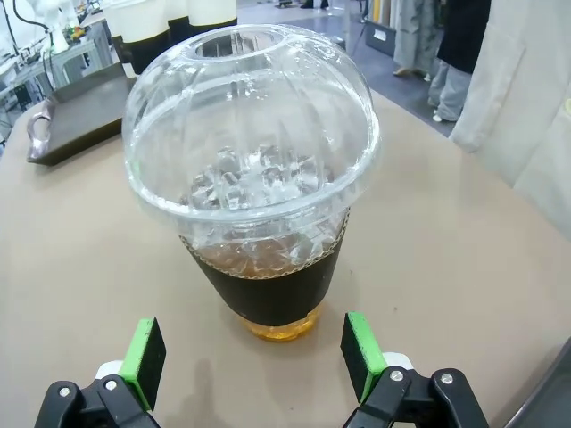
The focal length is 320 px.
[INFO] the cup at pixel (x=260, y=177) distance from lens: 86 mm.
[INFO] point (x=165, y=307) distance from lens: 225 mm.
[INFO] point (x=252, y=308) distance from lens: 149 mm.
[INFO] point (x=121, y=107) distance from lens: 445 mm.
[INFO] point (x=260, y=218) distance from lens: 83 mm.
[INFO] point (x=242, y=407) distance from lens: 176 mm.
